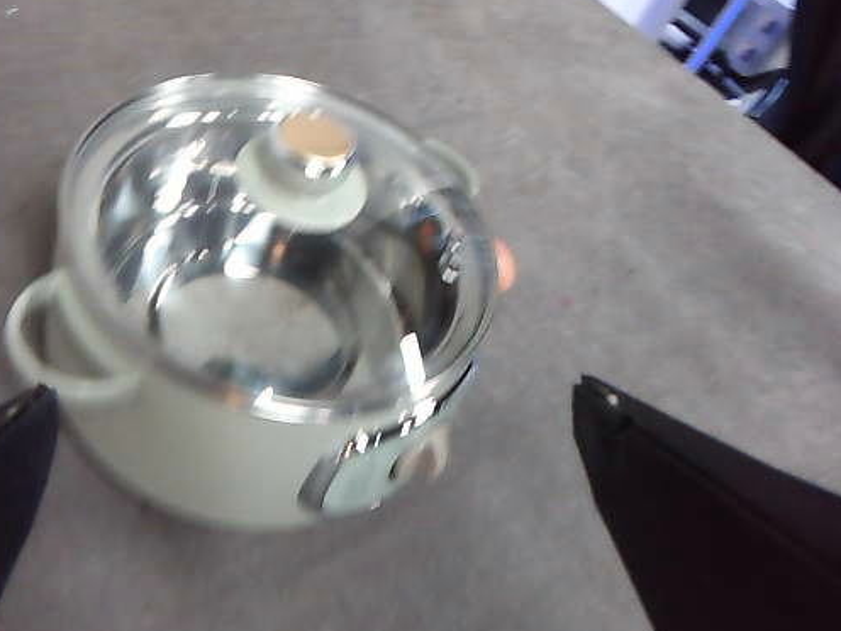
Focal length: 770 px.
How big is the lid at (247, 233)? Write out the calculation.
Physical size ≈ 23.3 cm
Edge pixels: (74, 155), (479, 337)
Apparent size = √((479 − 74)² + (337 − 155)²) = 444 px
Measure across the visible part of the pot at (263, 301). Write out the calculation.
Physical size ≈ 22.1 cm
Edge pixels: (59, 226), (469, 383)
Apparent size = √((469 − 59)² + (383 − 226)²) = 439 px
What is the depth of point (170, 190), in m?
0.473
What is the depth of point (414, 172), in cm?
48.2
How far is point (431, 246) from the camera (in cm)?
46.7
